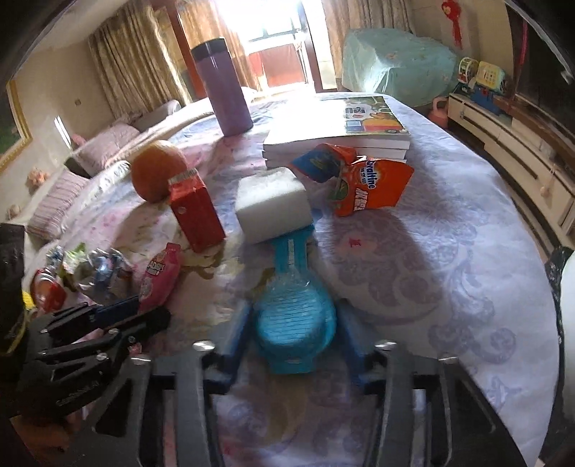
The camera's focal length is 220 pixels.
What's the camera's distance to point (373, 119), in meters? 0.221 meters
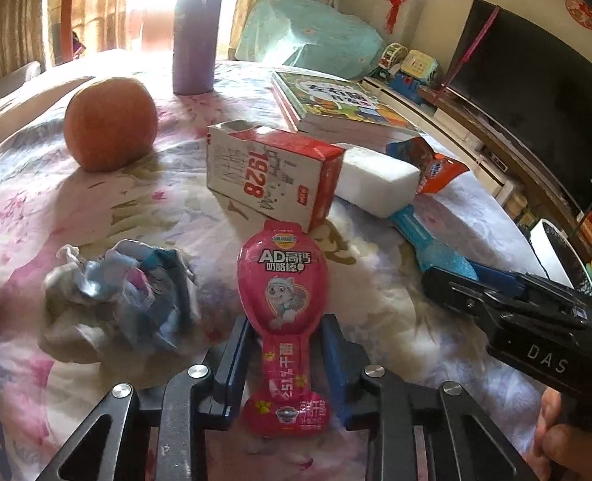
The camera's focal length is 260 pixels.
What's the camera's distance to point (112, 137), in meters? 0.152 meters
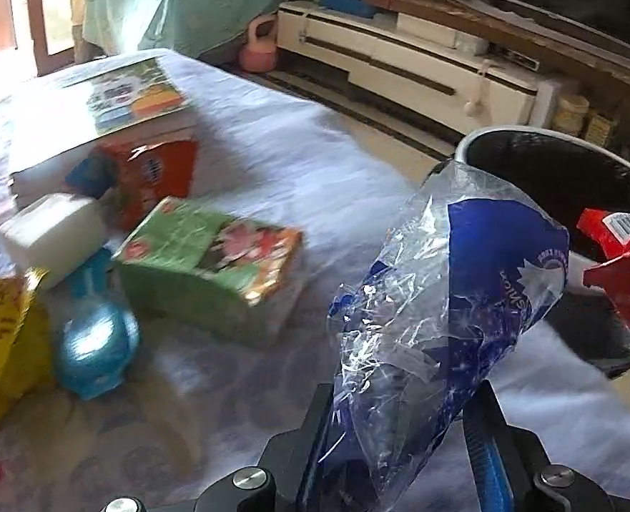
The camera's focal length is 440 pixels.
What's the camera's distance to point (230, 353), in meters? 0.199 meters
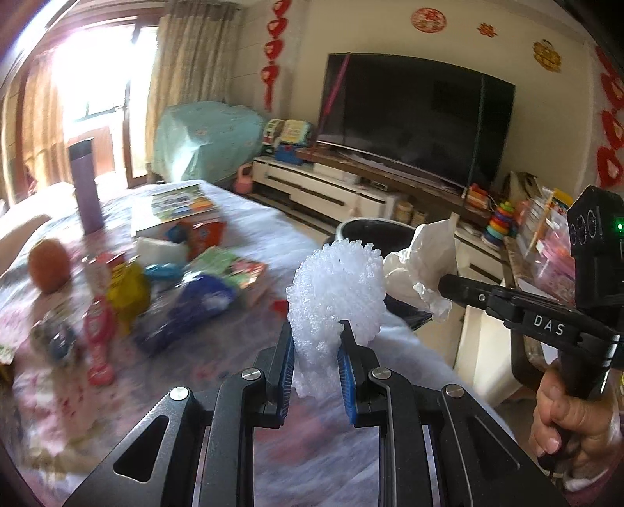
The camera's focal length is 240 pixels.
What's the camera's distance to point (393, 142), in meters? 1.278 meters
